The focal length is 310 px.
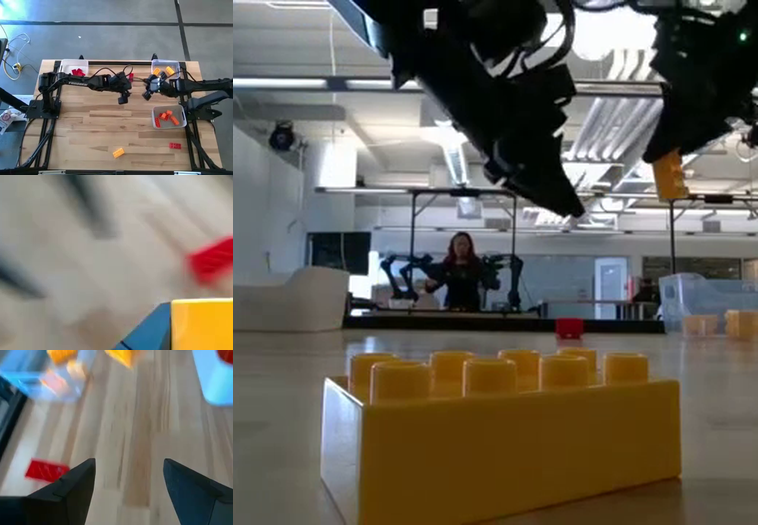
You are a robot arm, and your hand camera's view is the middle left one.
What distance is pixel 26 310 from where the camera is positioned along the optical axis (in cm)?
32.1

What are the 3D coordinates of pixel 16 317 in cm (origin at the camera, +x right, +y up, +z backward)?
(-9.0, -5.1, -31.8)

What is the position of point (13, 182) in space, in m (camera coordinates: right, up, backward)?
(-0.118, 0.096, -0.407)

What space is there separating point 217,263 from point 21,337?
20.2 cm

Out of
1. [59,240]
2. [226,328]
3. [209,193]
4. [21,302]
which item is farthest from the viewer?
[209,193]

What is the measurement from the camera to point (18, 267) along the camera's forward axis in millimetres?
345

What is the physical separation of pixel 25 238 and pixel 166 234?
0.15 metres

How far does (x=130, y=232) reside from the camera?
365 millimetres

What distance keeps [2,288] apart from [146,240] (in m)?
0.15

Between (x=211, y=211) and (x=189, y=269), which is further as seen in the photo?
(x=211, y=211)

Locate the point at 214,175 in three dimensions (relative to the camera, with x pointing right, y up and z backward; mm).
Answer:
(135, 121, -410)

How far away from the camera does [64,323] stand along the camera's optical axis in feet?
1.03

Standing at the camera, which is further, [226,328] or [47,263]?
[47,263]

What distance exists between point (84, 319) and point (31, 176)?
0.20 metres

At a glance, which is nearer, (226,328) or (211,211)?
(226,328)

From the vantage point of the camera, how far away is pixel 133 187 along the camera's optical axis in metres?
0.40

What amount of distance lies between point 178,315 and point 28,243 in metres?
0.30

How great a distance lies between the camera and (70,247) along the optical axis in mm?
356

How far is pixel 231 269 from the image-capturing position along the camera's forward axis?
1.071 ft

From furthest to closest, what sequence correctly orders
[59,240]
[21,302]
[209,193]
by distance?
[209,193], [59,240], [21,302]

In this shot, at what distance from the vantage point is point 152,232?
0.36 metres

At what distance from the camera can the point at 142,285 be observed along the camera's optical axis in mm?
329
